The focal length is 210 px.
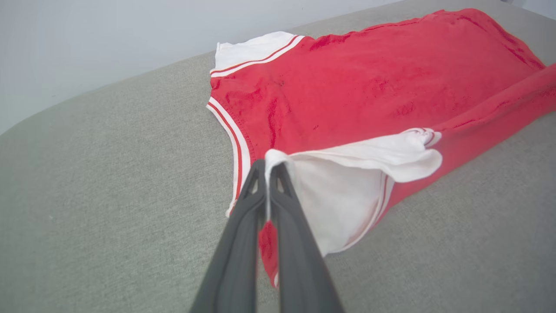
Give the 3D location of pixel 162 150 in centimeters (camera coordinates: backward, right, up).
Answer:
(-24.1, -13.0, 0.0)

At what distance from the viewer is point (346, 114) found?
245 millimetres

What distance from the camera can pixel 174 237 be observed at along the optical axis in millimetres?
182

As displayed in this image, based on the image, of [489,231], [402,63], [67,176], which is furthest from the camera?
[402,63]

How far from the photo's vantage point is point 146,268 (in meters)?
0.169

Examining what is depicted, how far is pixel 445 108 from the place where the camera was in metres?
0.237

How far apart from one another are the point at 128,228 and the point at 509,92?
434 millimetres

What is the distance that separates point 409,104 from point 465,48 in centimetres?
16.6

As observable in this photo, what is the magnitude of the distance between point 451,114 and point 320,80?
0.155 meters

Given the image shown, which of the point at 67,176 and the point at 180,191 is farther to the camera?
the point at 67,176

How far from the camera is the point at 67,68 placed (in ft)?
1.559

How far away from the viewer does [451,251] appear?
16.5 cm

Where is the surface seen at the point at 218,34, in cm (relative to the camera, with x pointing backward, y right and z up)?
(-53.7, -14.9, 29.6)

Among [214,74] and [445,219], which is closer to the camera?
[445,219]

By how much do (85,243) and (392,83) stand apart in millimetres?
372

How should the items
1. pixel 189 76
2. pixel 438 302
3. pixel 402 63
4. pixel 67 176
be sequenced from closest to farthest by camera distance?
pixel 438 302 < pixel 67 176 < pixel 402 63 < pixel 189 76

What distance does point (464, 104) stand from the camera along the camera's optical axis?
239 mm

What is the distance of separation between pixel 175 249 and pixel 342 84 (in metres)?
0.258

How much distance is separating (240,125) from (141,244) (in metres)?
0.148

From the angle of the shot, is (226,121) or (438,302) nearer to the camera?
(438,302)

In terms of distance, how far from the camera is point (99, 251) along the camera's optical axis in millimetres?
179

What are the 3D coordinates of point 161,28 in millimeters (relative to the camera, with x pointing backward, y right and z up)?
(-486, -269, 284)

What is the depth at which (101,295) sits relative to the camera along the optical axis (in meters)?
0.159
